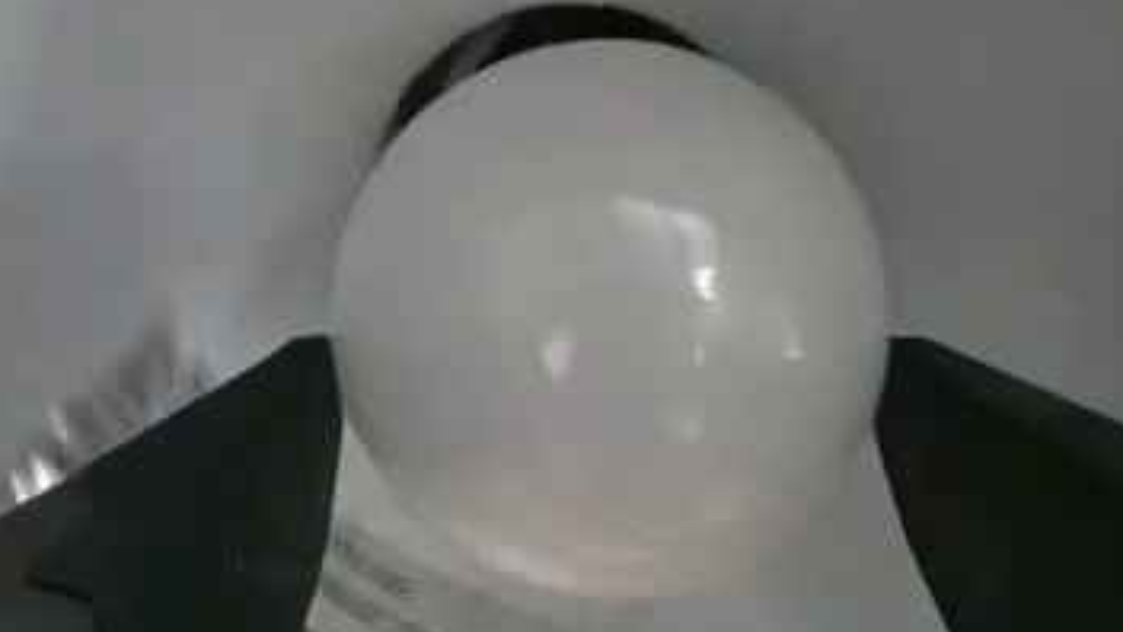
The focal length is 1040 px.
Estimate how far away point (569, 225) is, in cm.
9.5
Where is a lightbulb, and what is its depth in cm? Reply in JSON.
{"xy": [604, 320], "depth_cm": 9.4}
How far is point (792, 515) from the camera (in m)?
0.10
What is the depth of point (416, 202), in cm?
10.1
